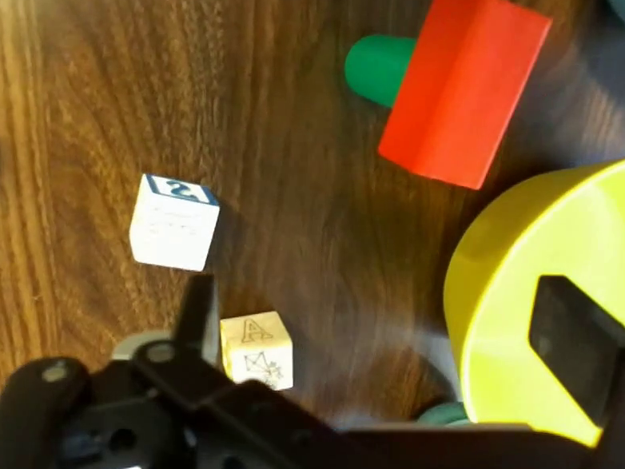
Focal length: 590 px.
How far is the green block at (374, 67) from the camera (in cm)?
23.8
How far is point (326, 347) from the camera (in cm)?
33.2
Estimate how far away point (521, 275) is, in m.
0.344
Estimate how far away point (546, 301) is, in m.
0.152
